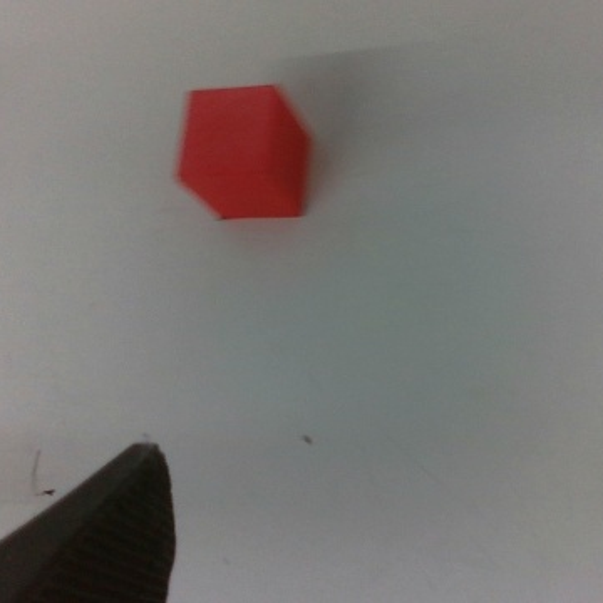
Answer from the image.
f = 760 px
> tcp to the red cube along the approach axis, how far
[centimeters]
26.3
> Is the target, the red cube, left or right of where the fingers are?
left
